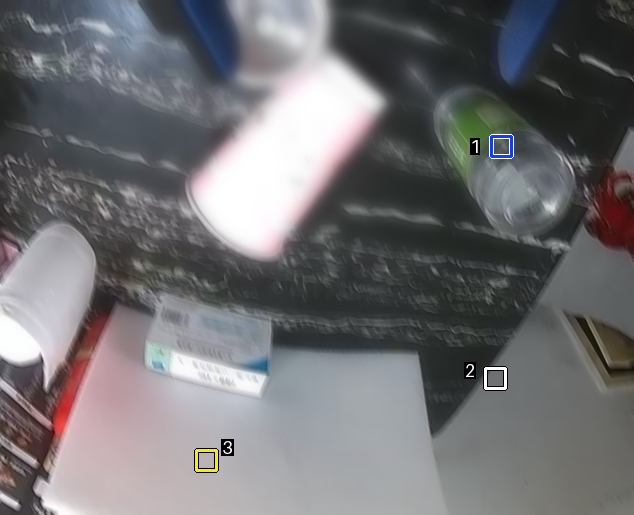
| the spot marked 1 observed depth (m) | 0.22 |
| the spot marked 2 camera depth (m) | 0.80 |
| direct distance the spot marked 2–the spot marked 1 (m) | 0.70 |
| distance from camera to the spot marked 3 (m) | 0.36 |
